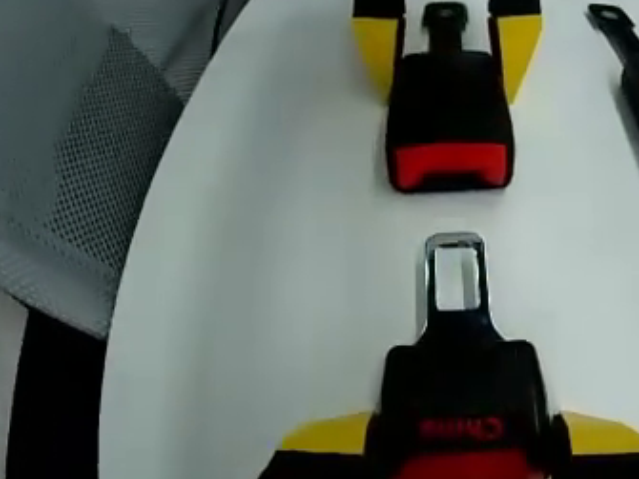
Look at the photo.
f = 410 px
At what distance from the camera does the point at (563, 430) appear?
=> 3.2 inches
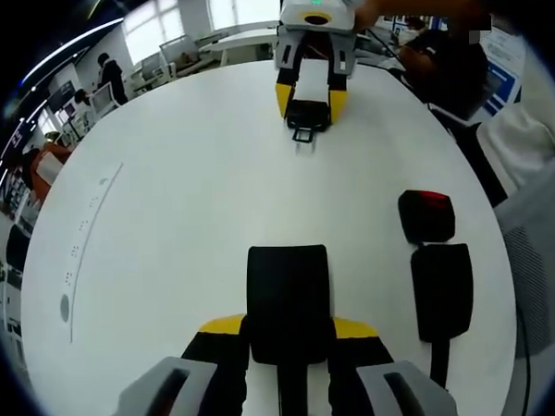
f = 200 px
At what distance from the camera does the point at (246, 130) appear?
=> 9.4 inches
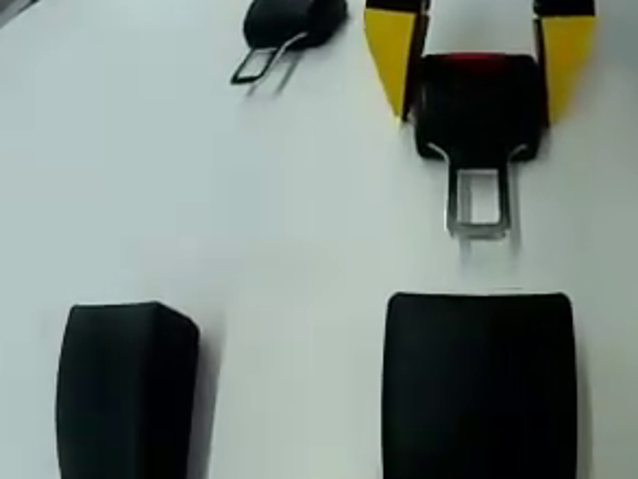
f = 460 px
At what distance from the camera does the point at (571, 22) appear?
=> 5.3 inches
